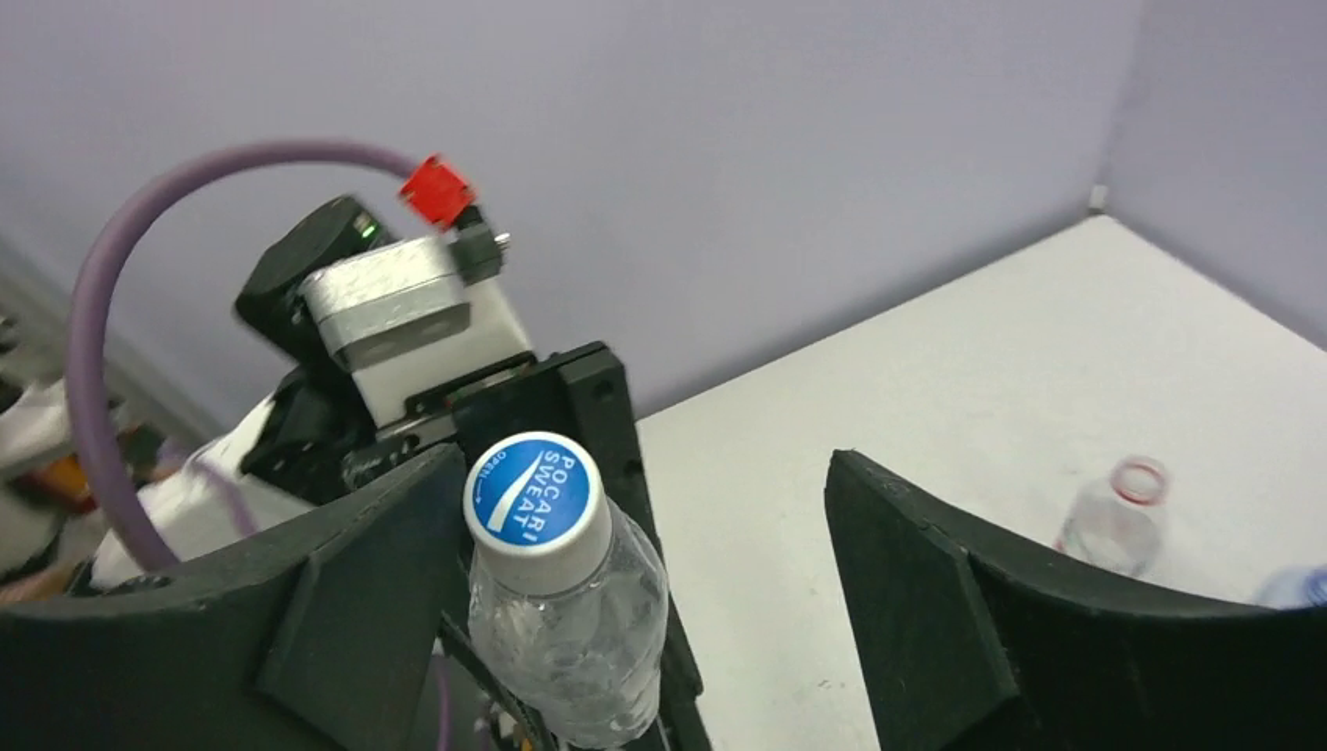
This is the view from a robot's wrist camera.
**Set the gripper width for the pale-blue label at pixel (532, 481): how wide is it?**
~0.9 inches

